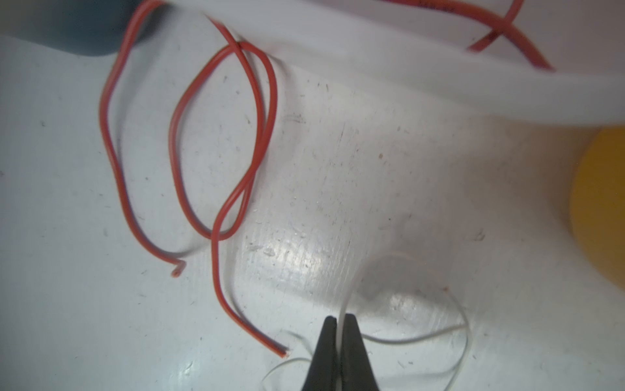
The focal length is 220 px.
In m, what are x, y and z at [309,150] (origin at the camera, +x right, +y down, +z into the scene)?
(-0.010, -0.024, 0.107)

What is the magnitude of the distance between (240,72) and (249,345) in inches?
5.49

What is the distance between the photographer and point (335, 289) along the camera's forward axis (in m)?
0.114

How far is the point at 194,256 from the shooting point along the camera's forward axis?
0.126 m

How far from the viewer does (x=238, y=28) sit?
92 millimetres

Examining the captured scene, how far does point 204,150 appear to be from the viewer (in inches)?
4.53

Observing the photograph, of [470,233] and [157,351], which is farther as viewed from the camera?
[157,351]

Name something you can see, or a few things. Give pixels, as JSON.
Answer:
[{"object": "white cable", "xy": [344, 305]}]

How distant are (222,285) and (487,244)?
0.456 ft

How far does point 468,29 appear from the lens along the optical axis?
0.302ft

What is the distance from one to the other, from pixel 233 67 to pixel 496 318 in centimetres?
16.8

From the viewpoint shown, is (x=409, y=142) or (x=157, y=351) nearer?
(x=409, y=142)

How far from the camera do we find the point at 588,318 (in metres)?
0.095

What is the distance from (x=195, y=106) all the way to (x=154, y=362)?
0.504ft

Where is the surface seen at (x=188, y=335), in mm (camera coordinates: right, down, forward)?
(-88, 77, 135)

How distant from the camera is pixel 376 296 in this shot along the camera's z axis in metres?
0.111

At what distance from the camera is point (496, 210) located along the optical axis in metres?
0.096

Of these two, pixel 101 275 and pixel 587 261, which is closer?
pixel 587 261
